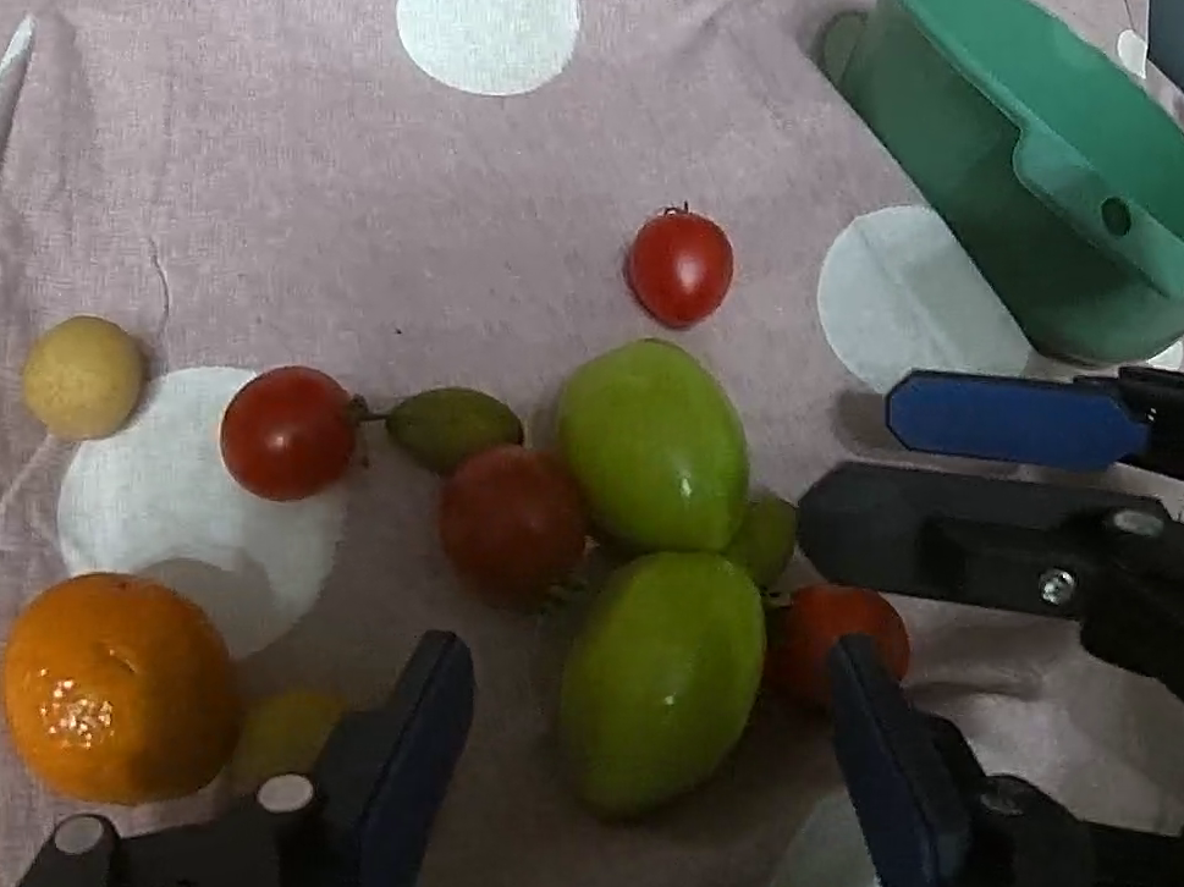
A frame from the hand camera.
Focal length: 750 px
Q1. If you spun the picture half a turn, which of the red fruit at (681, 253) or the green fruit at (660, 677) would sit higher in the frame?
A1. The green fruit.

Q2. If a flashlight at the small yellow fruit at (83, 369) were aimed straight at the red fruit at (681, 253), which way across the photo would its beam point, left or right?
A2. Right.

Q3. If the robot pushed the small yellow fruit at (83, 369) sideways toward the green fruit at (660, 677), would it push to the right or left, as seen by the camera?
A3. Right.

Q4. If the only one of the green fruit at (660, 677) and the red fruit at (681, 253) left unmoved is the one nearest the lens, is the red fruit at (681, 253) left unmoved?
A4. No.

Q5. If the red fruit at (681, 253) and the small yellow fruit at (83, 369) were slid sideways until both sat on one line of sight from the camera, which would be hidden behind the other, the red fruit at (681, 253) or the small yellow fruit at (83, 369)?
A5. The red fruit.

